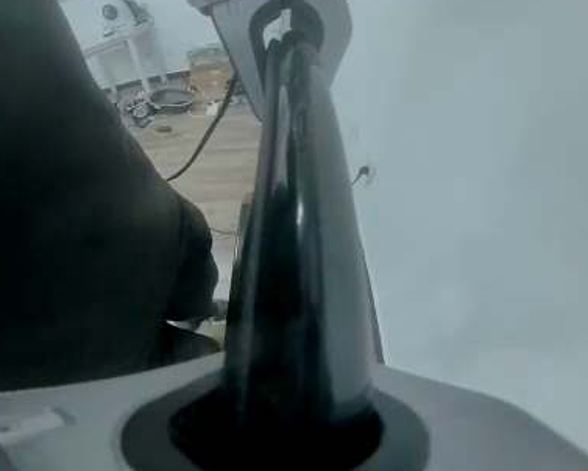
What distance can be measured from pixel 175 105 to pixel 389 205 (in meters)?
2.201

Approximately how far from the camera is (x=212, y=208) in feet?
4.536

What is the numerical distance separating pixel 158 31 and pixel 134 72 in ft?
2.012

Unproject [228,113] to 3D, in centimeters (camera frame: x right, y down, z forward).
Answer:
(-60.7, -115.0, 199.4)

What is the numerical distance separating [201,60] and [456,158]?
277.2 cm

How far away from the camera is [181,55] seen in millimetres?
2257

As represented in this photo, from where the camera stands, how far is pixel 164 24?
191.7 cm

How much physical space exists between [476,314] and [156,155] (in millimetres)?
2096

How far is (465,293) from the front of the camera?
435 mm

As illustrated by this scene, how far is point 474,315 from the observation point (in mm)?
402

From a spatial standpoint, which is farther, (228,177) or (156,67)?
(156,67)

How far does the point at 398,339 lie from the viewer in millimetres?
733

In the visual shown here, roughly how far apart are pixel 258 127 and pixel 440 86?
64.06 inches

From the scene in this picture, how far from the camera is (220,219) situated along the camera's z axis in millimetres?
1334

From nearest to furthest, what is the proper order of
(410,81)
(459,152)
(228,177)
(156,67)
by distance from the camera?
1. (459,152)
2. (410,81)
3. (228,177)
4. (156,67)

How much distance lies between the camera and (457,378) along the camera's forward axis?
42.5 centimetres

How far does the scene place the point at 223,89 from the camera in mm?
2224

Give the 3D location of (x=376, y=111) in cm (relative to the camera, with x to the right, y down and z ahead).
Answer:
(32.6, -48.1, 82.7)

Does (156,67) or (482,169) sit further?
(156,67)

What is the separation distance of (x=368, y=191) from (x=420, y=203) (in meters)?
0.399

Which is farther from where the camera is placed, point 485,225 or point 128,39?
point 128,39

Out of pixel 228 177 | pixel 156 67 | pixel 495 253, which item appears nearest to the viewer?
pixel 495 253

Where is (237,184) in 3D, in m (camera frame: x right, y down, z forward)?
(-0.365, -0.331, 1.482)
